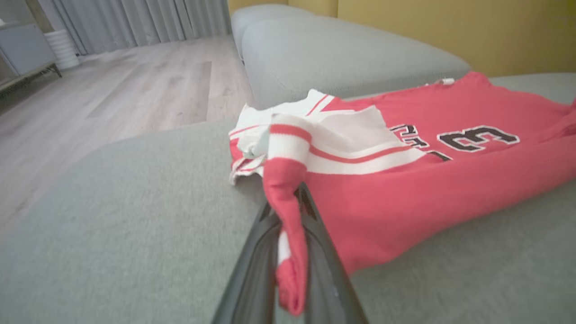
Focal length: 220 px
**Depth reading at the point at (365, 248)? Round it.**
0.13 m from the camera.

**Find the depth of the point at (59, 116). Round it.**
1.30 m or so.

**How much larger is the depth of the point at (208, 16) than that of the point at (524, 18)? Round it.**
Roughly 2.39 m.

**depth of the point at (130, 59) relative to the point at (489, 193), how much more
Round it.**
I'd say 2.17 m.

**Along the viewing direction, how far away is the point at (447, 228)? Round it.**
It's roughly 0.16 m from the lens.

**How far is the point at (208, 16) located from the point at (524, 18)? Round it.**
Approximately 3.36 m.

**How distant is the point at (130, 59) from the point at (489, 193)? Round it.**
Just about 3.10 m.

